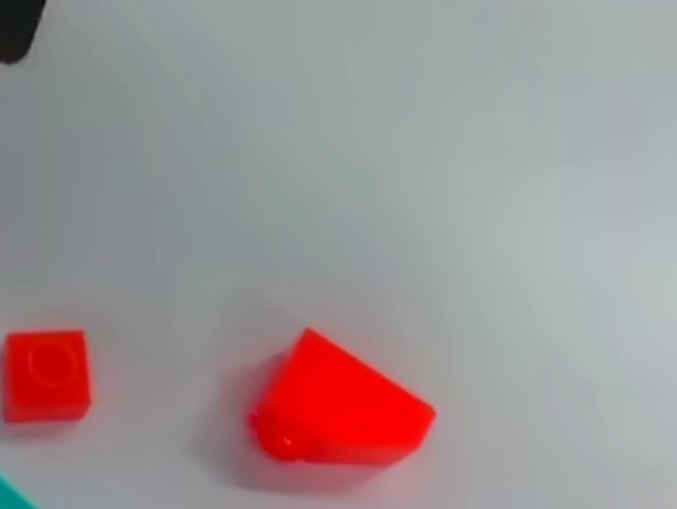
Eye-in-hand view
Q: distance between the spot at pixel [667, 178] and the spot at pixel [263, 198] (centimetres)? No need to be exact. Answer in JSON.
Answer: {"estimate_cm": 11}
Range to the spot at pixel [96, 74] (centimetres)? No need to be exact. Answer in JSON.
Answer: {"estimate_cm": 30}
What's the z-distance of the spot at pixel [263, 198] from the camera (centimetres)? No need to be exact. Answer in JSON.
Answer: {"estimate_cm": 30}
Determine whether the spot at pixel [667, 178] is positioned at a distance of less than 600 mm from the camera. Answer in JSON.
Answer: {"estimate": true}
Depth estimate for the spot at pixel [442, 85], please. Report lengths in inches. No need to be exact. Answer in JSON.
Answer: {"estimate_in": 13}
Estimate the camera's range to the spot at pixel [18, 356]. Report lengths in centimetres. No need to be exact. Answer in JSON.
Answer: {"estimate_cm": 26}
